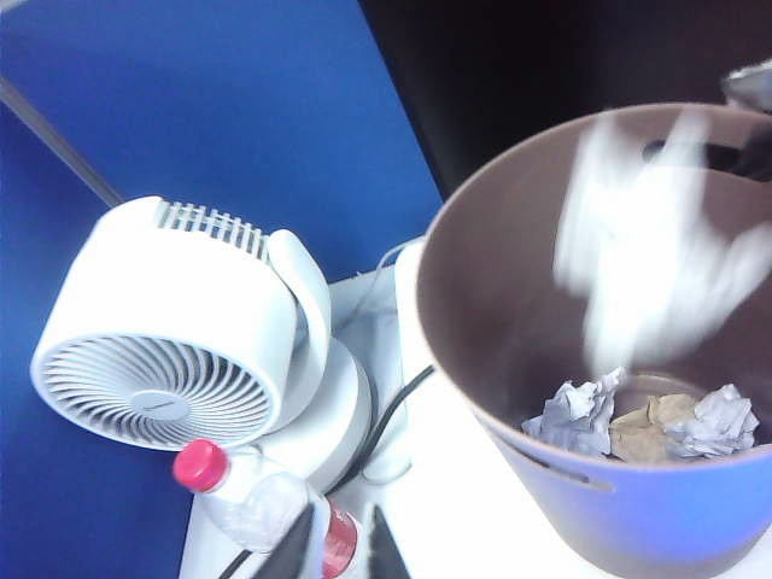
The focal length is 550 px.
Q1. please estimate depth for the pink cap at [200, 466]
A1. Around 36.9 centimeters

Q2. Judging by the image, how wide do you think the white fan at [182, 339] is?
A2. Around 23.6 centimeters

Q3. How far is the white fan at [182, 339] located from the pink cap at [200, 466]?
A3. Around 9.3 centimeters

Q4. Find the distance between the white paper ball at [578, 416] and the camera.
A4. Around 40.1 centimeters

